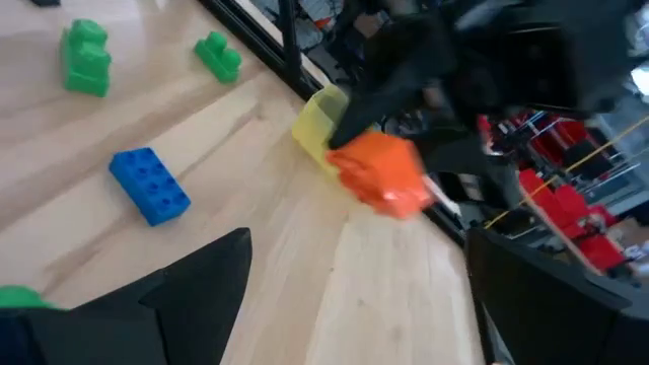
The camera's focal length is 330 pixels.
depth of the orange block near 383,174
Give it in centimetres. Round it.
14 cm
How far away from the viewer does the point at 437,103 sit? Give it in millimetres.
209 mm
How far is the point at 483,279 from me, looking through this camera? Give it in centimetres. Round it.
10 cm
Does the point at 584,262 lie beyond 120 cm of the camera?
Yes
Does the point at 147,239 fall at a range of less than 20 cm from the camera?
No
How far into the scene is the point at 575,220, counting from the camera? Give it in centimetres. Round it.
232 cm
